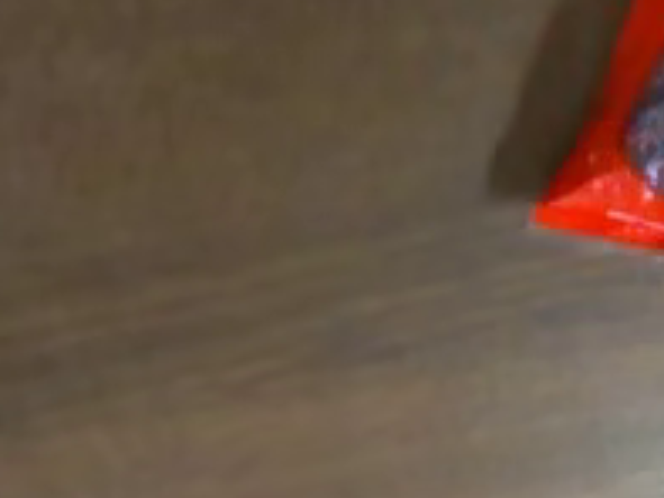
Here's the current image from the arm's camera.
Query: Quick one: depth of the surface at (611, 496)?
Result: It's roughly 34.9 centimeters from the lens.
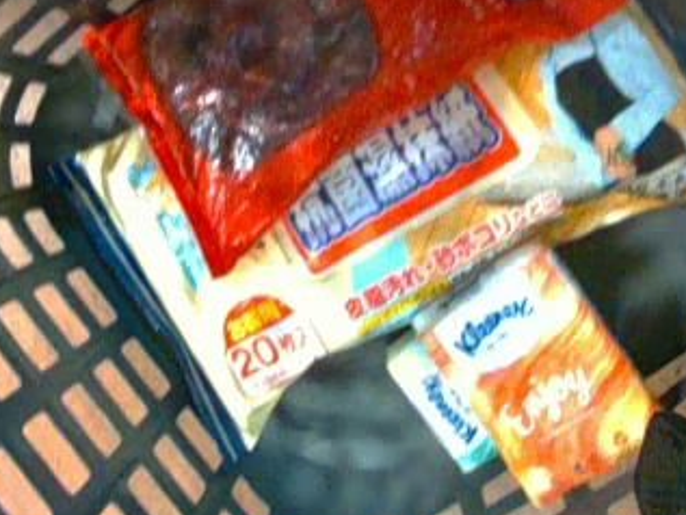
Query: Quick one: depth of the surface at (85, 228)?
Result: It's roughly 28.6 centimeters from the lens.
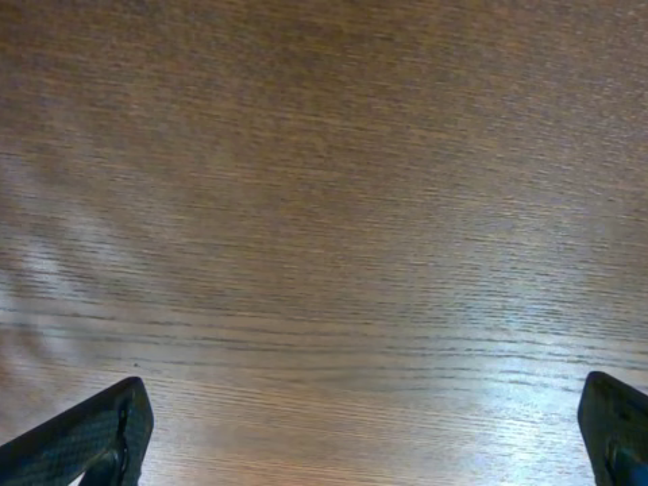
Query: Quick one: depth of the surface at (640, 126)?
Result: It's roughly 13.9 centimeters from the lens.
